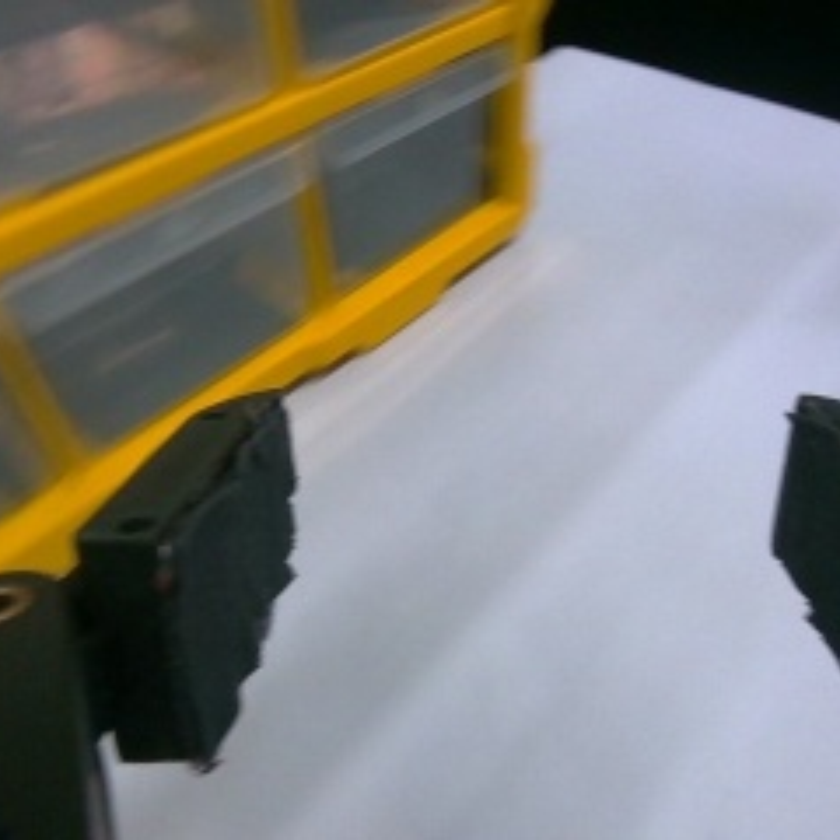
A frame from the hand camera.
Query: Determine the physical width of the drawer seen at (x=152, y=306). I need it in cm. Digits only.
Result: 10.7
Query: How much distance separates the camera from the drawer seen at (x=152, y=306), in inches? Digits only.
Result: 10.3
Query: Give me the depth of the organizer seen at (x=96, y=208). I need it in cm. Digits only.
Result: 22.2
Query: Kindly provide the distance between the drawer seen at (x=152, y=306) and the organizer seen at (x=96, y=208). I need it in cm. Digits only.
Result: 4.6
